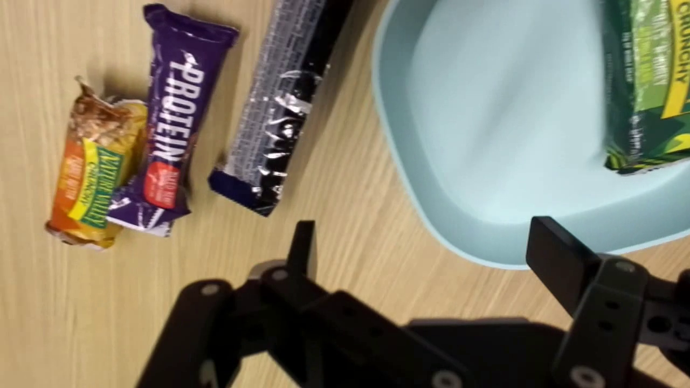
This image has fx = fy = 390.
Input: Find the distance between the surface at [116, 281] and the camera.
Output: 0.329 m
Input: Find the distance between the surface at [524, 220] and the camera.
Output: 0.256 m
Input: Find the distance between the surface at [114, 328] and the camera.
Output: 0.357 m
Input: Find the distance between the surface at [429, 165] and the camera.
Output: 0.245 m
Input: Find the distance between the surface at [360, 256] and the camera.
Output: 0.287 m
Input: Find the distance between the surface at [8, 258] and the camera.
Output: 0.333 m
